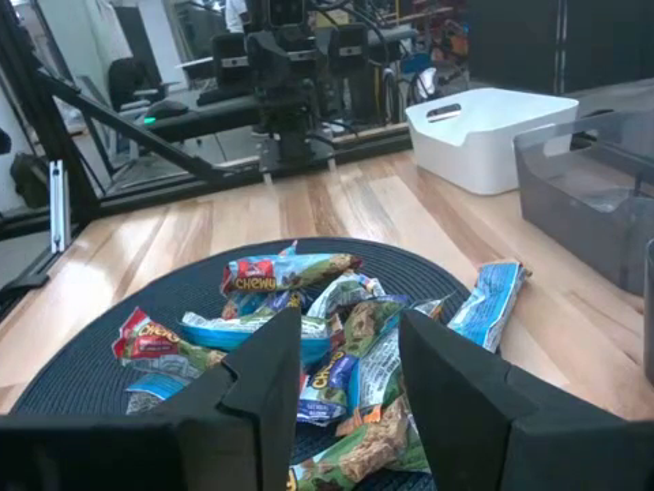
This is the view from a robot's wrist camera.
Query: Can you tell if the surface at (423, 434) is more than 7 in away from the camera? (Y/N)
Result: N
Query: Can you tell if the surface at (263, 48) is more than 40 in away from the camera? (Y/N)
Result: N
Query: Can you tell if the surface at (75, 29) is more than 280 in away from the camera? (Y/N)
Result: N
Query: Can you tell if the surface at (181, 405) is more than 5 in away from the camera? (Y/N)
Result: N
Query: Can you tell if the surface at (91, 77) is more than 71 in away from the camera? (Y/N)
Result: Y
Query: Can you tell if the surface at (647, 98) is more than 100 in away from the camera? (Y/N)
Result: Y
